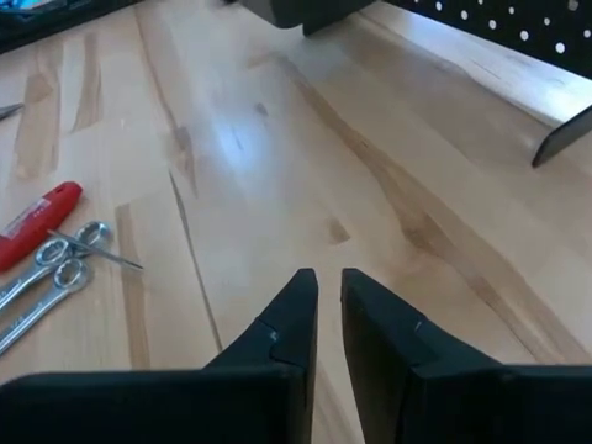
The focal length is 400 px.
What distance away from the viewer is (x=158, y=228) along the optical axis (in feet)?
0.86

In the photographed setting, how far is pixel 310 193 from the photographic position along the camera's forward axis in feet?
0.83

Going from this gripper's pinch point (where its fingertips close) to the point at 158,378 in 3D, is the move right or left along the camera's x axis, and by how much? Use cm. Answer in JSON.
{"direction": "left", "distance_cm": 2.6}

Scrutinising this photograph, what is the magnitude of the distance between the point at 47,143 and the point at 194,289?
24.3cm

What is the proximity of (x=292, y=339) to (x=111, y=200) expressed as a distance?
0.26 m

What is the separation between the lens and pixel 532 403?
3.5 centimetres

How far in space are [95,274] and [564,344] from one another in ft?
0.83

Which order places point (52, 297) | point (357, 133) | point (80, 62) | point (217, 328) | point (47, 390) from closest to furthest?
1. point (47, 390)
2. point (217, 328)
3. point (52, 297)
4. point (357, 133)
5. point (80, 62)

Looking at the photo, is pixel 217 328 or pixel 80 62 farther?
pixel 80 62

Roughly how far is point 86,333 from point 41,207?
0.11 meters

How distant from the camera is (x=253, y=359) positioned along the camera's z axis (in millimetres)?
61

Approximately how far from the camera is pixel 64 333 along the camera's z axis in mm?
225

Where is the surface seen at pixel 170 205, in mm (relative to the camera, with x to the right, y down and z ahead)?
(-85, -11, 274)

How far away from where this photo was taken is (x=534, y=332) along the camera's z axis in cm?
16.9

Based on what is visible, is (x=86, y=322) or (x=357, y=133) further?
(x=357, y=133)

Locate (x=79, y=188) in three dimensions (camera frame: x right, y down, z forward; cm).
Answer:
(-16.0, -2.5, 29.9)

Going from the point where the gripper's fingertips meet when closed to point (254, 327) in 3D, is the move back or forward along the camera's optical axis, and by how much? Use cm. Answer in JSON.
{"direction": "back", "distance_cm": 3.6}

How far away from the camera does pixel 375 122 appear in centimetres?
28.4

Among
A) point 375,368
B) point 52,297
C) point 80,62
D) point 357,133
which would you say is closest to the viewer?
point 375,368

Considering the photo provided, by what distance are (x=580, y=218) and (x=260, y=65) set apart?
28.6 cm

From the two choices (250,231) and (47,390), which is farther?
(250,231)

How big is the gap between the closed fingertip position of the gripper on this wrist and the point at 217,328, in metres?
0.12

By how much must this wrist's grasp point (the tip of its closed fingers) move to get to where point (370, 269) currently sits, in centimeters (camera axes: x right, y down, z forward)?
(2.5, 0.7, 9.9)

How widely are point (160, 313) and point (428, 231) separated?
0.15m

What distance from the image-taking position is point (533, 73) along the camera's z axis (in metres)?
0.28

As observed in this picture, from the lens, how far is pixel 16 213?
0.31 m

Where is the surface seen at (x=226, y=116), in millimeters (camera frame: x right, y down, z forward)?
(-57, -86, 329)
